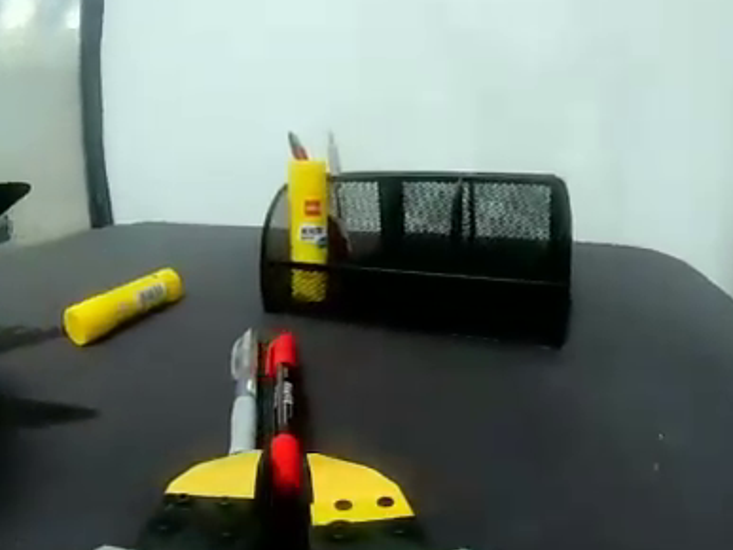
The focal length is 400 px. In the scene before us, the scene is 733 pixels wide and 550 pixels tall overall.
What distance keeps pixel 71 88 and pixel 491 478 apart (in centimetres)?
117.5

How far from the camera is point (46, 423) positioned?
14.3cm

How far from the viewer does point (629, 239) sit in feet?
1.615

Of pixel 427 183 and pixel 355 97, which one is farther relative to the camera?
pixel 355 97

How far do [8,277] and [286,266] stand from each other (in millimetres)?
463

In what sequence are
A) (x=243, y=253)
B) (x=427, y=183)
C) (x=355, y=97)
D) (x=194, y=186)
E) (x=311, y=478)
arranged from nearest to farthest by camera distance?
1. (x=311, y=478)
2. (x=427, y=183)
3. (x=243, y=253)
4. (x=355, y=97)
5. (x=194, y=186)

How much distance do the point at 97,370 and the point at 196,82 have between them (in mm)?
694

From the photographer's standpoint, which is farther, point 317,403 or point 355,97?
point 355,97

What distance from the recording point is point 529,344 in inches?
9.43

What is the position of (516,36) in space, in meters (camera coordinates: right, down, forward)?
(0.231, -0.333, 0.476)

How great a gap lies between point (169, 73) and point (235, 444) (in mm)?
848

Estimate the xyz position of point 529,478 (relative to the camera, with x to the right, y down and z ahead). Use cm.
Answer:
(6.6, 7.6, 13.1)

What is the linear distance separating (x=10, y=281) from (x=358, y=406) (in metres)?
0.522

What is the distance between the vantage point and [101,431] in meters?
0.147

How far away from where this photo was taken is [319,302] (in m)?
0.313

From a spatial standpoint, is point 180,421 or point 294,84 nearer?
point 180,421

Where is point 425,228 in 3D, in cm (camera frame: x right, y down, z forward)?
(5.1, -3.9, 34.0)

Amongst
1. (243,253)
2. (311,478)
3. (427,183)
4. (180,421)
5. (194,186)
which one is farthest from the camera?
(194,186)

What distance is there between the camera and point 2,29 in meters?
0.520

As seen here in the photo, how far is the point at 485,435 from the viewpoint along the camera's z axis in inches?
6.27

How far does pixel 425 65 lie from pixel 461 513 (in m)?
0.577

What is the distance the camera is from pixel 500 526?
0.110m

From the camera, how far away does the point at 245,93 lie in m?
0.663
